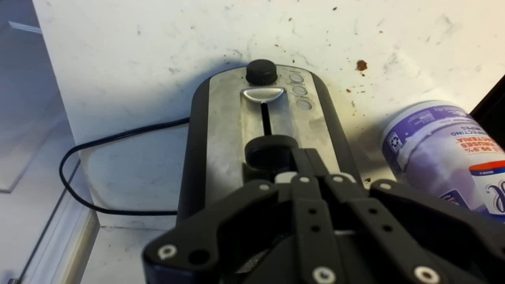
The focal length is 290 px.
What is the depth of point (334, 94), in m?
0.334
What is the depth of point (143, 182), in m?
0.424
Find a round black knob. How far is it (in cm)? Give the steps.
Pixel: (260, 69)
Edge pixels: (246, 72), (276, 72)
Span in the image = 276 - 246 = 30 px
Real span: about 2.7 cm
Depth = focal length * real span / span in the image = 290 * 2.7 / 30 = 26.1 cm
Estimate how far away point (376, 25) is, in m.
0.280
